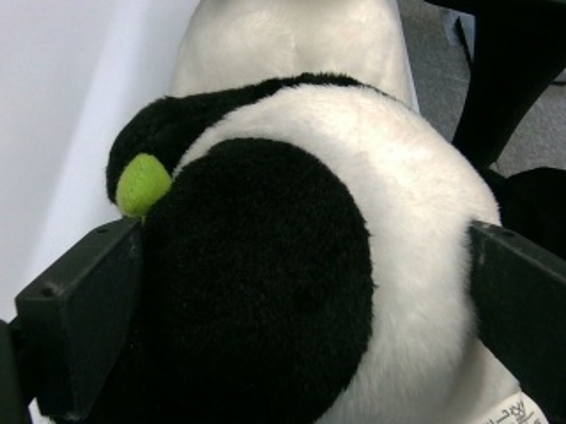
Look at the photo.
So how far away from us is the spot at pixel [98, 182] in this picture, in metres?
0.24m

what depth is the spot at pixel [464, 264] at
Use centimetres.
10cm

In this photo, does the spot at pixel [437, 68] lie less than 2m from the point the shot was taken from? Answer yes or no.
Yes

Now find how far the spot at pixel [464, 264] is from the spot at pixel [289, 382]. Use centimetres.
5cm

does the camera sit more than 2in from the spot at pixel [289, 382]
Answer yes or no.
Yes

